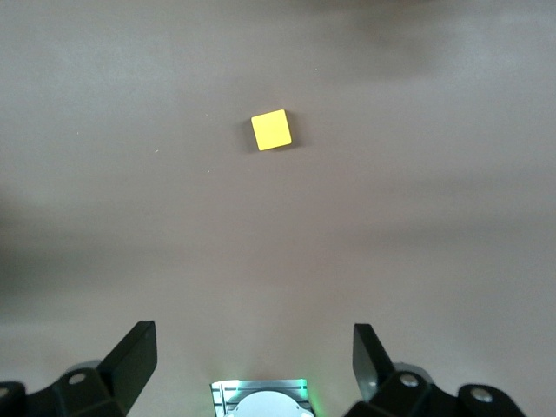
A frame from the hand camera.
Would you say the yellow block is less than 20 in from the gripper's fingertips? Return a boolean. True
